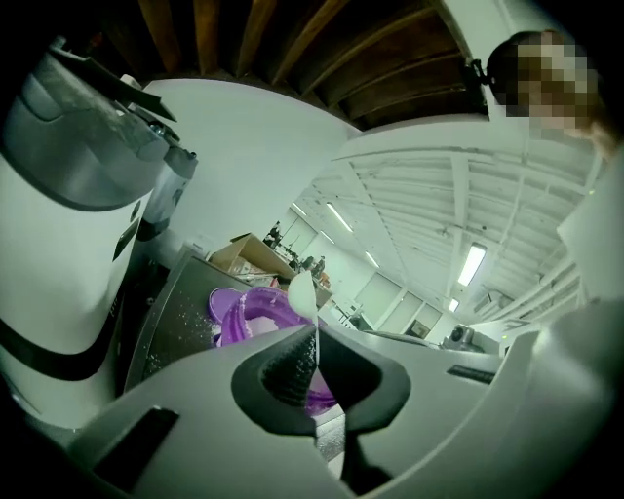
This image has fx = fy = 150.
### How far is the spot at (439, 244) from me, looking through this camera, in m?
2.055 metres.

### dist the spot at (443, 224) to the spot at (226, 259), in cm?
256.0 centimetres.

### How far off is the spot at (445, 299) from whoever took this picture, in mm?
3222 millimetres.

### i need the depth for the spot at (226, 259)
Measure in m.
0.754 metres.

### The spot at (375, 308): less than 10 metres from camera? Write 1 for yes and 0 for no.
1

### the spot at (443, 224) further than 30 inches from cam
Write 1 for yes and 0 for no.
1

